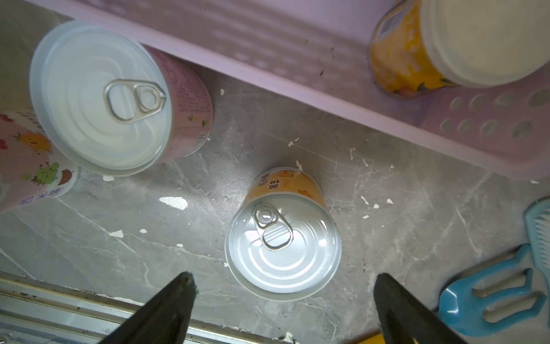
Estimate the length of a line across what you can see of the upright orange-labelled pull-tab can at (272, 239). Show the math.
Real size: about 7.5 cm
Edges: (226, 260), (330, 214)
Size in the image = sqrt((330 - 226)^2 + (260 - 214)^2) = 114 px
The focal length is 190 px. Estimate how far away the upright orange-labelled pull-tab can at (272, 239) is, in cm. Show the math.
Distance from the camera = focal length * real size / size in the image = 190 * 7.5 / 114 = 12.5 cm
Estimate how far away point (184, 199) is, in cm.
18.6
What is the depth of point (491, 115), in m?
0.115
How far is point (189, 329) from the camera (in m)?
0.220
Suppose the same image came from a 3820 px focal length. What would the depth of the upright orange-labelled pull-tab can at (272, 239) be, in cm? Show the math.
Distance from the camera = focal length * real size / size in the image = 3820 * 7.5 / 114 = 251.3 cm
